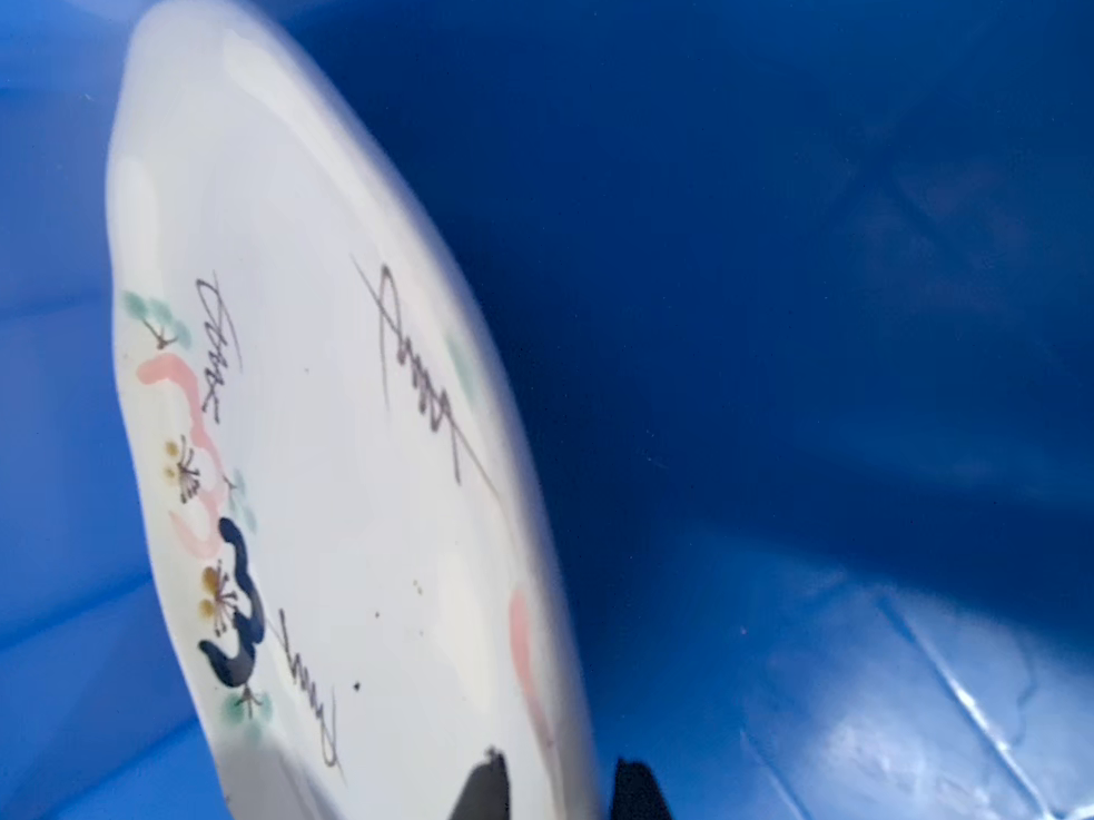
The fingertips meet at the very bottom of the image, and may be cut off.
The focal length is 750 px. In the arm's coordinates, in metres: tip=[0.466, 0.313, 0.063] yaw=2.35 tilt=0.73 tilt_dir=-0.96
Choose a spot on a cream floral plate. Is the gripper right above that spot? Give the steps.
Cream floral plate: at (347, 539)
Spot straight below the gripper: (709, 640)
Gap right in the picture ≈ -0.069 m
Gap up in the picture ≈ 0.000 m
Picture right, in the arm's axes = (cos(yaw), sin(yaw)) = (cos(2.35), sin(2.35)) = (-0.703, 0.711)
Picture up, in the arm's axes = (-sin(yaw), cos(yaw)) = (-0.711, -0.703)
Move = gap right × picture right + gap up × picture up = -0.069 × (-0.703, 0.711) + 0.000 × (-0.711, -0.703) = (0.049, -0.049) m
Goal = tip + move = (0.466, 0.313) + (0.049, -0.049) = (0.515, 0.264) m
Length of the move = √(0.049² + (-0.049)²) = 0.069 m
Lined up (within 0.02 m)? 0.069 ≥ 0.02, so no
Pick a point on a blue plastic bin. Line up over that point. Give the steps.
Blue plastic bin: at (993, 127)
Spot straight below the gripper: (709, 640)
Gap right in the picture ≈ 0.028 m
Gap up in the picture ≈ 0.077 m
Picture right, in the arm's axes = (cos(yaw), sin(yaw)) = (cos(2.35), sin(2.35)) = (-0.703, 0.711)
Picture up, in the arm's axes = (-sin(yaw), cos(yaw)) = (-0.711, -0.703)
Move = gap right × picture right + gap up × picture up = 0.028 × (-0.703, 0.711) + 0.077 × (-0.711, -0.703) = (-0.074, -0.034) m
Goal = tip + move = (0.466, 0.313) + (-0.074, -0.034) = (0.392, 0.279) m
Length of the move = √((-0.074)² + (-0.034)²) = 0.081 m
Already lined up (within 0.02 m)? 0.081 ≥ 0.02, so no
